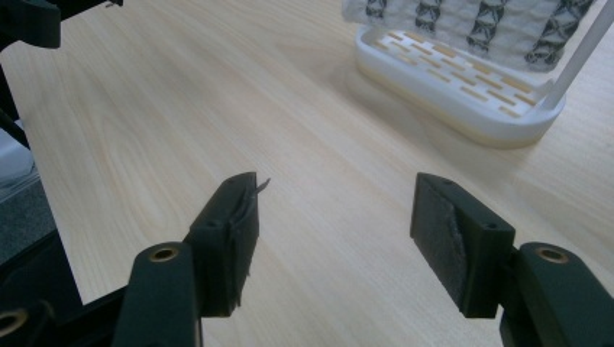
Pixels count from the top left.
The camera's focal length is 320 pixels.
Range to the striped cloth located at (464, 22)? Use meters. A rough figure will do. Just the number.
0.19
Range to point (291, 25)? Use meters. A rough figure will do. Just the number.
0.34
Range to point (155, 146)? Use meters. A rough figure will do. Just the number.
0.26
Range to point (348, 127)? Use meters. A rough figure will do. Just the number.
0.25
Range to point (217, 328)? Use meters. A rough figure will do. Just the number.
0.18
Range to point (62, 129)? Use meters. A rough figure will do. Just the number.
0.29
